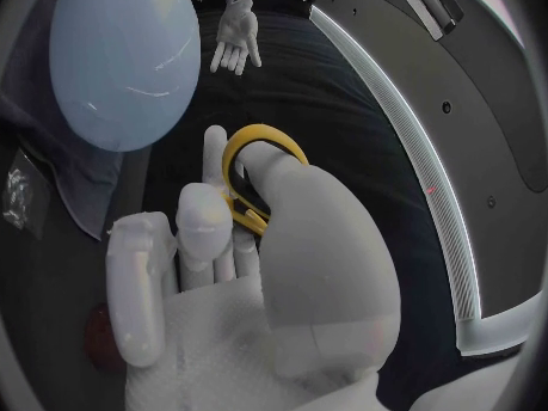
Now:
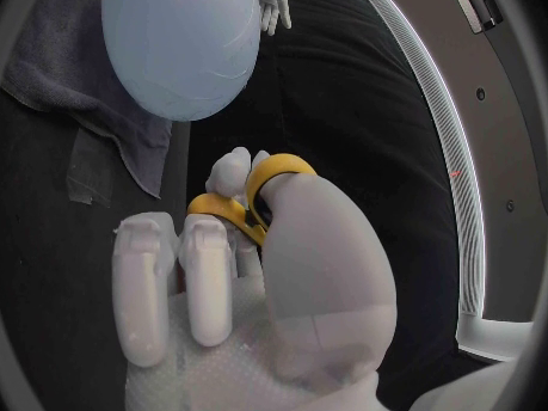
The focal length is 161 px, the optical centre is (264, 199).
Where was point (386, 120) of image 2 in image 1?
[357, 154]
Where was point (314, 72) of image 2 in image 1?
[283, 115]
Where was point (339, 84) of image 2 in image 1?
[308, 124]
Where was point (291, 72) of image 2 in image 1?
[260, 116]
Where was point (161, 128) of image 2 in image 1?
[108, 163]
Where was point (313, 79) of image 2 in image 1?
[282, 122]
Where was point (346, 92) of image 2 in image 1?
[316, 132]
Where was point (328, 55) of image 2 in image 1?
[297, 98]
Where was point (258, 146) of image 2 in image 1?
hidden
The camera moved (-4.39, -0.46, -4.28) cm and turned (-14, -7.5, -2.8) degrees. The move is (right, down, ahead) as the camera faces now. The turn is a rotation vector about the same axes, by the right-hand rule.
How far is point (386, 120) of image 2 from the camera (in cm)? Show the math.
Match in image 1: (357, 154)
Lens distortion: too large to triangulate
Depth by eye ≈ 78.9 cm
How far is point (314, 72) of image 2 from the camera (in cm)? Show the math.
Match in image 1: (283, 115)
Lens distortion: too large to triangulate
Depth by eye ≈ 80.4 cm
